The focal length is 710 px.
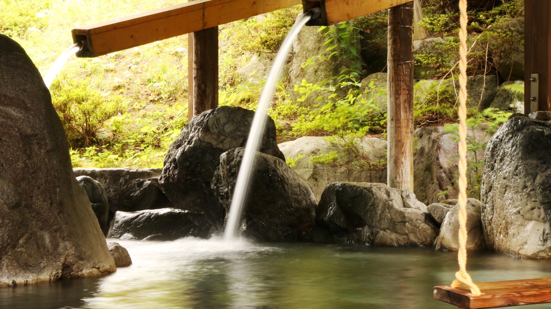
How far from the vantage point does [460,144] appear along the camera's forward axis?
339 cm

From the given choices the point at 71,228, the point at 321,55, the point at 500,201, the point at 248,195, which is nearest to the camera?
the point at 71,228

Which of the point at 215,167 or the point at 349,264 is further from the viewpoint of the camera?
the point at 215,167

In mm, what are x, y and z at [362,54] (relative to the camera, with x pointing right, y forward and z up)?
(1726, 13987, 1982)

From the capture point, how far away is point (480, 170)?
372 inches

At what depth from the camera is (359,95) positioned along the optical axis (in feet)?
40.9

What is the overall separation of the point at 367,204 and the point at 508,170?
1.68m

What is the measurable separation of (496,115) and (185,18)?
4.73 metres

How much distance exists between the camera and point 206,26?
758 cm

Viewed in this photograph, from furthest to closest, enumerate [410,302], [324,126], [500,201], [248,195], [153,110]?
[153,110], [324,126], [248,195], [500,201], [410,302]

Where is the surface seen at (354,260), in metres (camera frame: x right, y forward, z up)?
(0.74, 6.63, -1.00)

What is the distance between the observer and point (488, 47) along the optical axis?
1147 cm

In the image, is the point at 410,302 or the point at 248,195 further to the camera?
the point at 248,195

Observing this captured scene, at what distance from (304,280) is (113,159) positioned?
9435 millimetres

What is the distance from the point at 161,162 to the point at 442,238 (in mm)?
7969

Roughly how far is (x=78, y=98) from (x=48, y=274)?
9.37 metres

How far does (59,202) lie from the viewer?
5.69m

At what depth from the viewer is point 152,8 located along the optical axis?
748 inches

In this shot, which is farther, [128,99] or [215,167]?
[128,99]

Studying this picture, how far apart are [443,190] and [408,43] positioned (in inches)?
91.7

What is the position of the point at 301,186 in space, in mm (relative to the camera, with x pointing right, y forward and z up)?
(325, 8682, -398)

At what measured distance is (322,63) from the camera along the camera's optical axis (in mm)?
13982

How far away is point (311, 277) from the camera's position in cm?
571
